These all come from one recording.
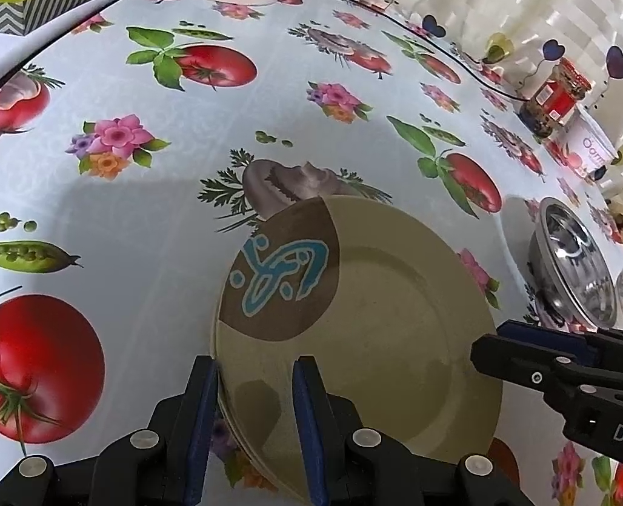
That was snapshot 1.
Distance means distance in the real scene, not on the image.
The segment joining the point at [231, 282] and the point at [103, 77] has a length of 0.20 m.
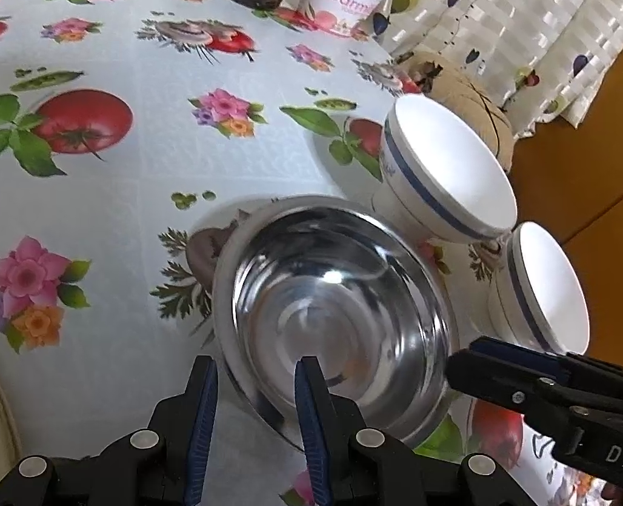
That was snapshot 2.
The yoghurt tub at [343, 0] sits 0.40 m from the camera.
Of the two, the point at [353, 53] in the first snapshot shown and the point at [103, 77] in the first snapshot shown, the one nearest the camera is the point at [103, 77] in the first snapshot shown.
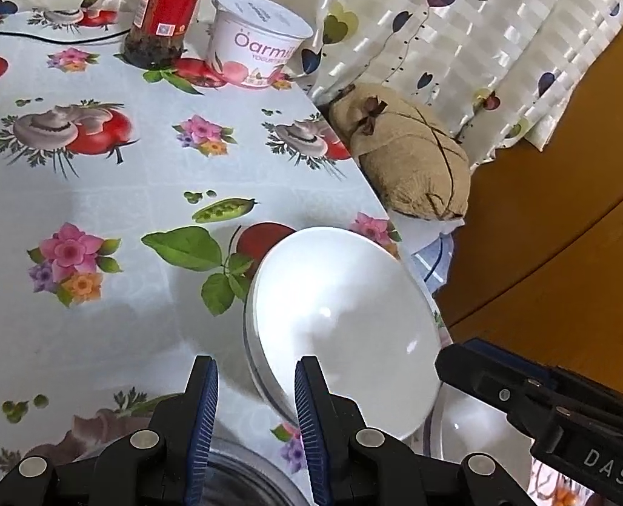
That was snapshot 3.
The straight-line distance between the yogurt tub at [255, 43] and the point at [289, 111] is 0.09 m.
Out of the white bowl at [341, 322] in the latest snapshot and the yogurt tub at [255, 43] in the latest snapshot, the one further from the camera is the yogurt tub.
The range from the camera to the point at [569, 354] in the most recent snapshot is 0.75 m.
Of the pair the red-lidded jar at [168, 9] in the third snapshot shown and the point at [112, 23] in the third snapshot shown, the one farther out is the point at [112, 23] in the third snapshot shown.
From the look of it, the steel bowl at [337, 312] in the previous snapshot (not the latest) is 0.19 m from the camera.
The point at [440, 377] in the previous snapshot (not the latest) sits 0.16 m from the camera.
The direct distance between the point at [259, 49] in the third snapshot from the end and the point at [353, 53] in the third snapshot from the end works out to 0.12 m.
